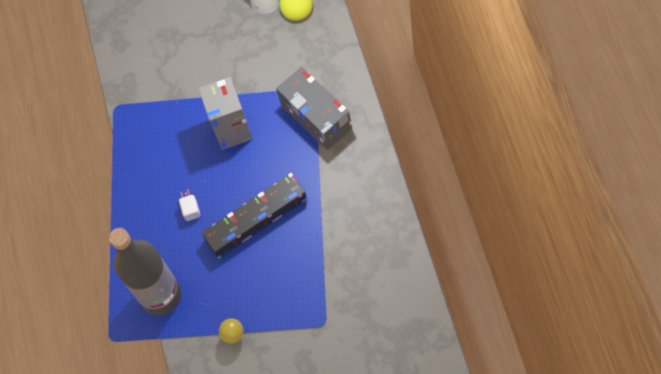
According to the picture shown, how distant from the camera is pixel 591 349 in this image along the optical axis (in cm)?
204.4

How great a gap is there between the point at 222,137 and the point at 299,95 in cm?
16.2

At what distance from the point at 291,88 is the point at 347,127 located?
0.126 meters

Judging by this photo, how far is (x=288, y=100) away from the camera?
7.525 ft

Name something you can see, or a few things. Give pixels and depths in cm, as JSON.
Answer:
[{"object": "box", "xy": [254, 215], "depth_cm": 225.1}, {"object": "ball", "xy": [231, 330], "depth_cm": 216.7}]

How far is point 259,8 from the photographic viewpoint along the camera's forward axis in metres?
2.442

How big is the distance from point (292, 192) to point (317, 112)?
0.153m

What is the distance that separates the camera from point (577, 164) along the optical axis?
1.737m

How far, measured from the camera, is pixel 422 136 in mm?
3185

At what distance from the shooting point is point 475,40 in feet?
7.429

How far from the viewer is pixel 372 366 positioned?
216.4 centimetres

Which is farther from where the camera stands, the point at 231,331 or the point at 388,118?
the point at 388,118

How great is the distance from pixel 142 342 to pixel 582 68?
130.7 centimetres

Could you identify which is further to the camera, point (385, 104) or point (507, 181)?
point (385, 104)

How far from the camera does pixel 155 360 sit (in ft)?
9.927

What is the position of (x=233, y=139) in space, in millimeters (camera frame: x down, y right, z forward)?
(-87, -180, 2327)

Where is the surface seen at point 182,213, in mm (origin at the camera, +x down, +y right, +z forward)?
(47, -268, 2277)

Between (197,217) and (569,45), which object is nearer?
(197,217)
